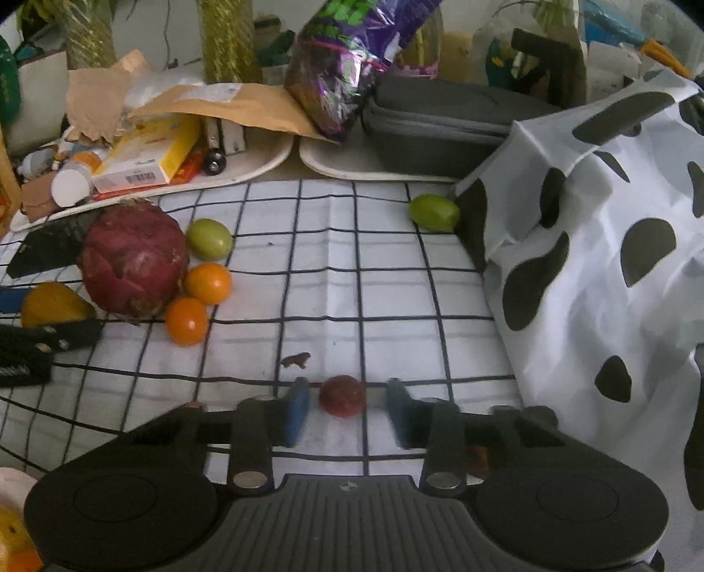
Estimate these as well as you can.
Depth to the dragon fruit at pixel (133, 261), please.
0.157 metres

Depth to the small red round fruit at pixel (342, 394), please.
0.154 metres

Depth to the cow-patterned bag at pixel (606, 273), please.
0.144 metres

Depth to the green fruit at pixel (209, 237), please.
0.212 metres

Depth to the oranges at pixel (207, 283), please.
0.188 metres

Depth to the small brown scrap at pixel (297, 360), please.
0.180 metres

